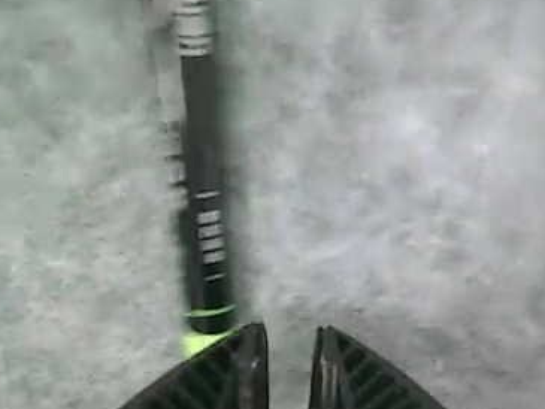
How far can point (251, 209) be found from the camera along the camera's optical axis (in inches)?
4.98

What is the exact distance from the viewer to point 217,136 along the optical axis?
0.12 metres

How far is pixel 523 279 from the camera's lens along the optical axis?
0.425 ft

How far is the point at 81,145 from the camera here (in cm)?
12.4

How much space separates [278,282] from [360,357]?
0.071 ft

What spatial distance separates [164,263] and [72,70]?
3.8 cm

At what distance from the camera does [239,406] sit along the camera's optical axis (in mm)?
113

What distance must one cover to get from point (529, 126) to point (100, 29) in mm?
77

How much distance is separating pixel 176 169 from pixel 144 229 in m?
0.01

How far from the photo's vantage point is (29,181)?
12.6cm

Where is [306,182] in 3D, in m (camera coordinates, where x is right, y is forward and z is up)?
(0.006, 0.125, 0.004)

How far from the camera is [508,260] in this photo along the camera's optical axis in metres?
0.13

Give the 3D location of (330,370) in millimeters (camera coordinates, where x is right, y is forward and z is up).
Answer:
(10, 117, -29)

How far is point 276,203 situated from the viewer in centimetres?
12.6

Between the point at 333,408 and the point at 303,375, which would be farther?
the point at 303,375

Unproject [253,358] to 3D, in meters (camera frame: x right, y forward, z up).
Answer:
(-0.003, 0.116, -0.027)

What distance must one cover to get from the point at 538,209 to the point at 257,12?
0.208 feet

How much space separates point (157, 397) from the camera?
0.10 meters

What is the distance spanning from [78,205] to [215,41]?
39mm
